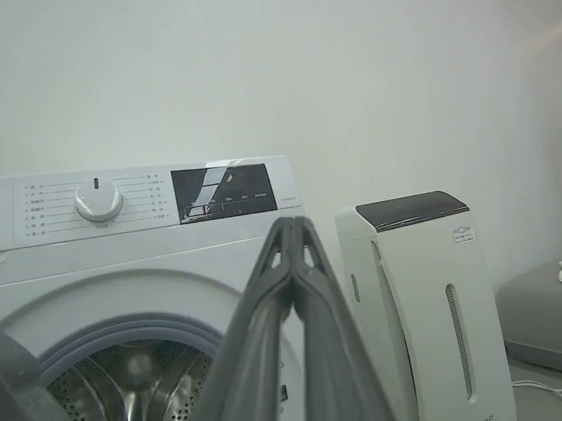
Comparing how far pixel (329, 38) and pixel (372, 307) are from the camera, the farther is pixel (329, 38).
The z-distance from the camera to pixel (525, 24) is 1.79 metres.
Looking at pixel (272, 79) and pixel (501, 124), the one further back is pixel (501, 124).
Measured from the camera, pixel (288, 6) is 1.22 metres away.
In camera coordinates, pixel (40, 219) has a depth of 0.41 metres.
